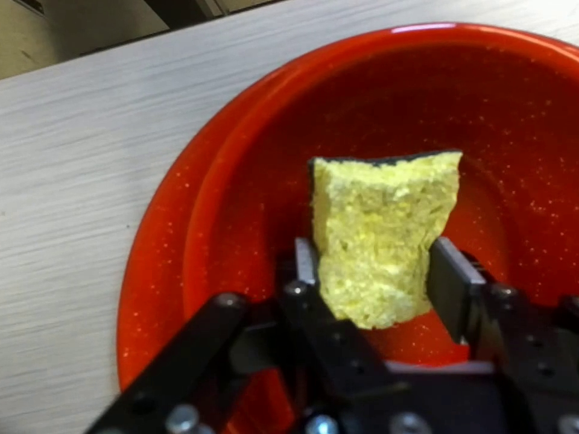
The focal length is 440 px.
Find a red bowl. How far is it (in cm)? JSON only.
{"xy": [558, 114], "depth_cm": 16.0}
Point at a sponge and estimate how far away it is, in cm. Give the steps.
Pixel: (386, 211)
Edge pixels: (385, 162), (393, 326)
Size in pixels = sqrt((393 - 385)^2 + (326 - 162)^2) = 164 px
True size: about 6.0 cm
Distance from the camera = focal length * true size / size in pixels = 440 * 6.0 / 164 = 16.1 cm
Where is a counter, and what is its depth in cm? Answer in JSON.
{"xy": [22, 211], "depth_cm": 20.5}
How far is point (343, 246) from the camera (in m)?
0.152
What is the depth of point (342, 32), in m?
0.190
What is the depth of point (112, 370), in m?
0.207
